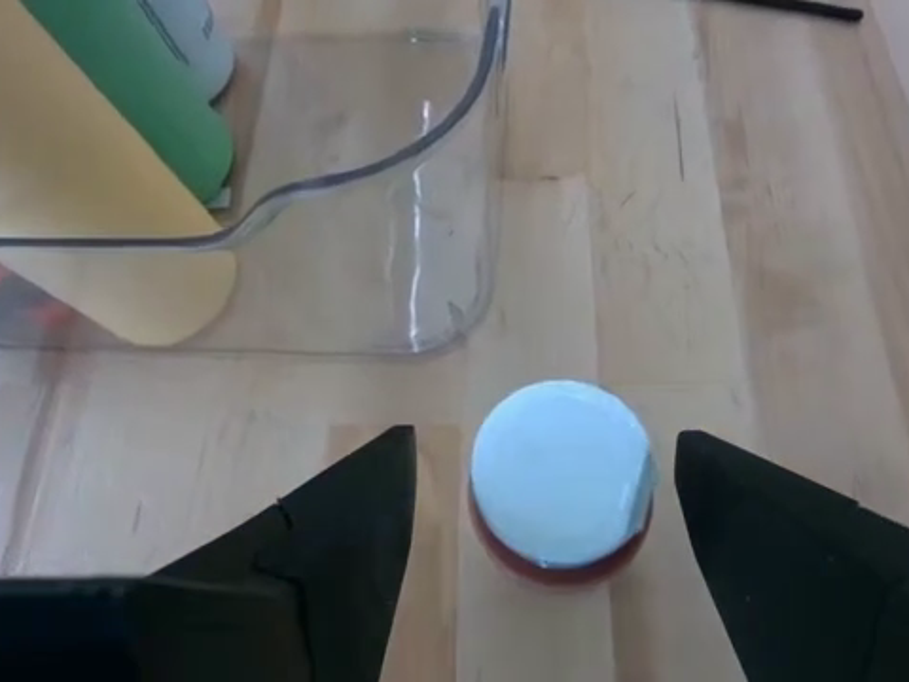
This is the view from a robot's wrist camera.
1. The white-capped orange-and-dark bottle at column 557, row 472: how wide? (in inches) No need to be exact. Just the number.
1
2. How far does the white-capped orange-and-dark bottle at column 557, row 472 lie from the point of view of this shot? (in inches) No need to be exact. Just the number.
4
